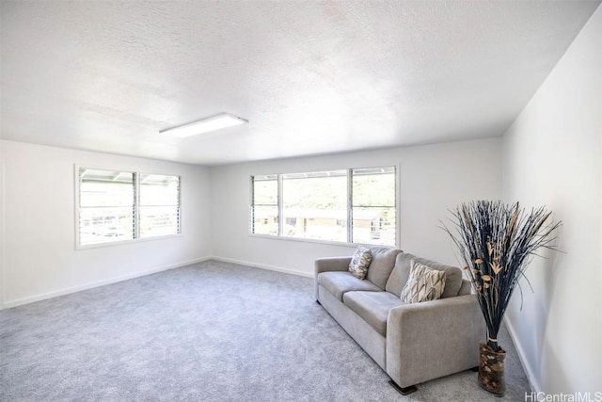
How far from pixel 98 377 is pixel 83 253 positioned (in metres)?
3.12

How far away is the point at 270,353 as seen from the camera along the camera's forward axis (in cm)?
270

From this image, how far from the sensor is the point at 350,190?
503 centimetres

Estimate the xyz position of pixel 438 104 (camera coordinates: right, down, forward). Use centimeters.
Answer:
(126, -88, 245)

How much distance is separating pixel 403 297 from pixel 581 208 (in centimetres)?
172

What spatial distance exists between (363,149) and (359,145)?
1.28 ft

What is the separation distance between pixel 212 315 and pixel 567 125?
3.97m

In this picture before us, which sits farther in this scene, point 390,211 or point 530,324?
point 390,211

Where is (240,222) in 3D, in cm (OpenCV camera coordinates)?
(-147, 52, 645)

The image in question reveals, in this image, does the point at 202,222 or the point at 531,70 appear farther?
the point at 202,222

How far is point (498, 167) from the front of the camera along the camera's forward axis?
384cm

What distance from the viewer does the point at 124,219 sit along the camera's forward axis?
530 centimetres

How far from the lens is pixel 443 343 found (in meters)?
2.26

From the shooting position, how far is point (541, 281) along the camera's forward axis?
2.02 meters

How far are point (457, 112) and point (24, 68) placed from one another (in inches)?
137

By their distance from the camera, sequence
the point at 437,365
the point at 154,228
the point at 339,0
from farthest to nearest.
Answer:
the point at 154,228 > the point at 437,365 > the point at 339,0

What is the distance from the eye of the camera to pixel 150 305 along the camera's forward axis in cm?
395

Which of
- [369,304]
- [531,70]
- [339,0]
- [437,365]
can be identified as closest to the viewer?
[339,0]

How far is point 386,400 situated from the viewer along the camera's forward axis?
2.06 m

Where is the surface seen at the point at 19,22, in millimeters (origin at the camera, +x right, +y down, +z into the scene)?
(-1341, -850, 1269)

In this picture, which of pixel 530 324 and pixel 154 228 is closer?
pixel 530 324

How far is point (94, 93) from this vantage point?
211cm

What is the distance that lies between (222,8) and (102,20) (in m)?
0.59
